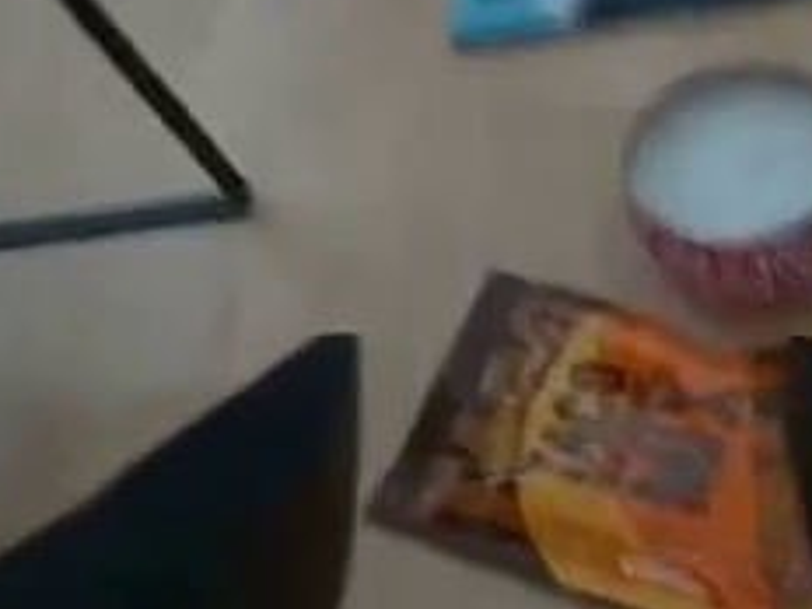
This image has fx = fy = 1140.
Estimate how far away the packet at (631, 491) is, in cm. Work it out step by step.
True size: about 6.7 cm
Endpoints: (596, 599), (683, 333)
Size in pixels = sqrt((683 - 596)^2 + (599 - 333)^2) = 280 px
Distance from the camera = focal length * true size / size in pixels = 1140 * 6.7 / 280 = 27.3 cm
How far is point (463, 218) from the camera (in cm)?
34.7
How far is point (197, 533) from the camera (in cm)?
6.7
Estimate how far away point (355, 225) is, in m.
0.360
